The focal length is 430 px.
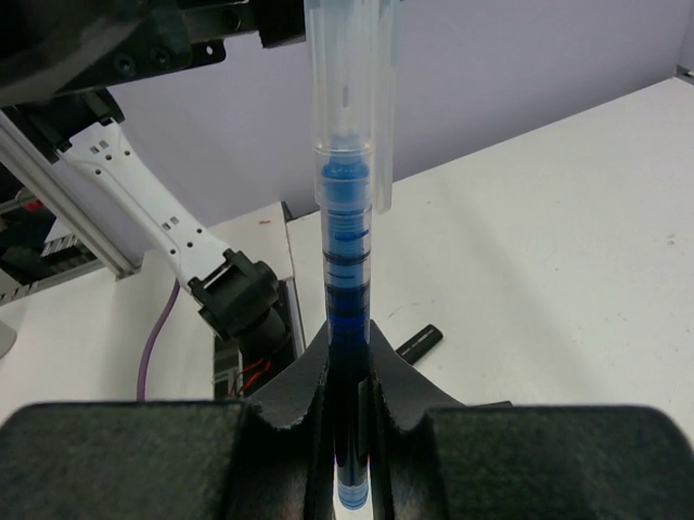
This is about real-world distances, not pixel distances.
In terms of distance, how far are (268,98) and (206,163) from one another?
14.6 centimetres

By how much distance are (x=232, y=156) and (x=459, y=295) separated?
41.8cm

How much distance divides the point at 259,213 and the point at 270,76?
23.2 cm

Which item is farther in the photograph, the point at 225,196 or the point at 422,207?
the point at 225,196

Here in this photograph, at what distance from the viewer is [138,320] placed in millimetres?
661

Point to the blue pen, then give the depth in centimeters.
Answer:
[349,217], 8.1 centimeters

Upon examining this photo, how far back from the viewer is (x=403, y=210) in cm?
66.9

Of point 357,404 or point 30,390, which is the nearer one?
point 357,404

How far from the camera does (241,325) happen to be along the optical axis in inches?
18.23

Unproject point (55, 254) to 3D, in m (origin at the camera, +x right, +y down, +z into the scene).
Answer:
(-0.684, -0.029, 0.962)

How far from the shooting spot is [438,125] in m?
0.722

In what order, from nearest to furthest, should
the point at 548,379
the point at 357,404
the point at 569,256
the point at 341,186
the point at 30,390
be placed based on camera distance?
the point at 341,186 → the point at 357,404 → the point at 548,379 → the point at 569,256 → the point at 30,390

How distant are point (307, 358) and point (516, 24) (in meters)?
0.708

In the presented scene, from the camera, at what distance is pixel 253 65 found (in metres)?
0.599

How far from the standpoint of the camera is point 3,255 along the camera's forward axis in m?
1.182

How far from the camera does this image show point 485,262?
0.556 metres

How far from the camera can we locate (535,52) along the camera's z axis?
26.55 inches

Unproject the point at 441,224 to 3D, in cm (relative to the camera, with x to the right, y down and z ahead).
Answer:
(12.6, -6.1, 62.4)
